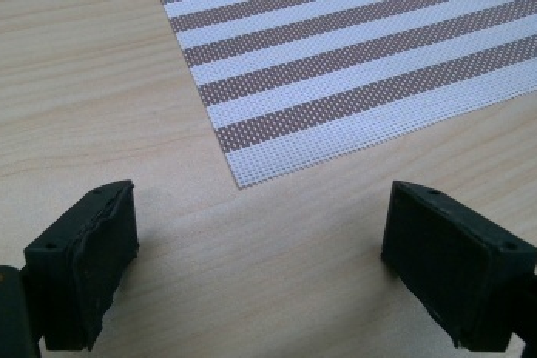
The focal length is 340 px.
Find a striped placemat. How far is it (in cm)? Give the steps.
Pixel: (327, 74)
Edge pixels: (199, 93), (523, 93)
Apparent span = 523 - 199 = 324 px
True span ~ 12.9 cm
Depth = focal length * true span / apparent span = 340 * 12.9 / 324 = 13.5 cm
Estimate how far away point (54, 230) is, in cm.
6.7
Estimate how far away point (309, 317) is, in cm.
9.4
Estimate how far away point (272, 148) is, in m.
0.120
